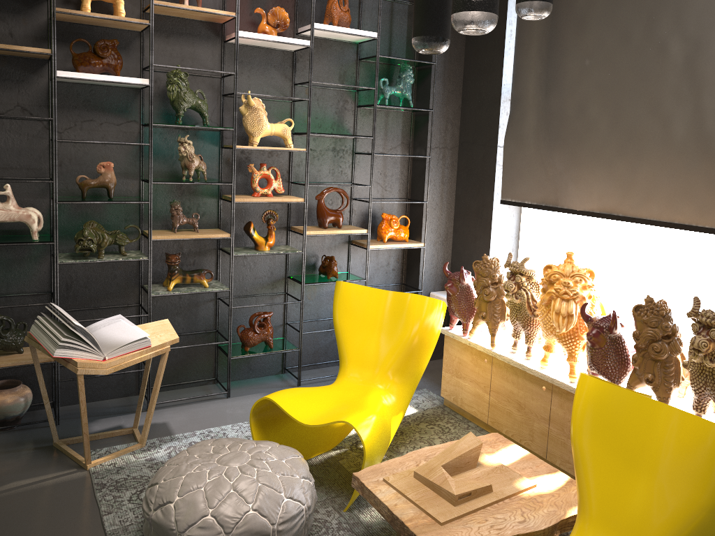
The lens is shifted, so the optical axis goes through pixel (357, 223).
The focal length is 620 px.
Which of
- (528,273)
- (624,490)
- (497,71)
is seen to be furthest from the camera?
(497,71)

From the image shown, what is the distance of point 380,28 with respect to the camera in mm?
4206

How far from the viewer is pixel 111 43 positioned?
3482 millimetres

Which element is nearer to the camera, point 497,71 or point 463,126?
point 497,71

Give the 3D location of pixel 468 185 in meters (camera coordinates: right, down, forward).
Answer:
(0.84, -0.29, 4.68)

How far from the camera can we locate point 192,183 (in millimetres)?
3706

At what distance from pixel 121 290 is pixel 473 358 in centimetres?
220

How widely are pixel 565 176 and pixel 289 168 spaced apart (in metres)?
1.83

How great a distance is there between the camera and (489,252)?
4.49 metres

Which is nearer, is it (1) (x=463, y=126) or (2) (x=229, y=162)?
(2) (x=229, y=162)

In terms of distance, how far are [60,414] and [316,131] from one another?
241 centimetres

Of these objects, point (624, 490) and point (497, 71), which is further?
point (497, 71)

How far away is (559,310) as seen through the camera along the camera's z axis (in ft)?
9.87

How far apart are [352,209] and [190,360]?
1.55 m

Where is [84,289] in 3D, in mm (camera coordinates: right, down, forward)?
(-1650, 400, 3737)

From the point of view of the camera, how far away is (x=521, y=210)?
15.0ft

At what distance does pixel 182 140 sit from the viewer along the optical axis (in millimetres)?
3679

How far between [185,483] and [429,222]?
9.38 ft

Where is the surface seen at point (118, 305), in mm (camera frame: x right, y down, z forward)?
(-1489, 511, 3846)

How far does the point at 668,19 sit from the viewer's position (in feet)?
10.7

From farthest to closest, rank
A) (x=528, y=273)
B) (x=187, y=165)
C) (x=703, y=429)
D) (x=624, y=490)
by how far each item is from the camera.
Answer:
1. (x=187, y=165)
2. (x=528, y=273)
3. (x=624, y=490)
4. (x=703, y=429)

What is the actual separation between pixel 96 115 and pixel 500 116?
105 inches

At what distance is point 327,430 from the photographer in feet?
11.2
